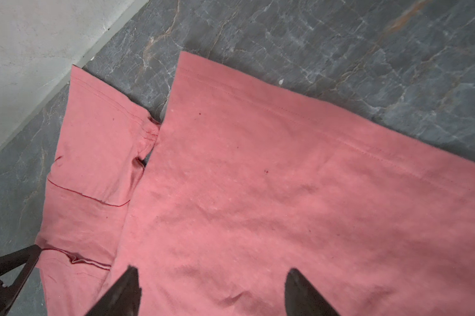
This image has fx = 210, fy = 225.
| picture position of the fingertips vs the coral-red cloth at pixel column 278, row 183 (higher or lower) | Lower |
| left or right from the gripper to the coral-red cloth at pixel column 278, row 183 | Right |
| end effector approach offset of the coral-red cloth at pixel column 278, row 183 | 10.0 cm |
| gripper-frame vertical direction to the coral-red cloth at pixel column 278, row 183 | Down |
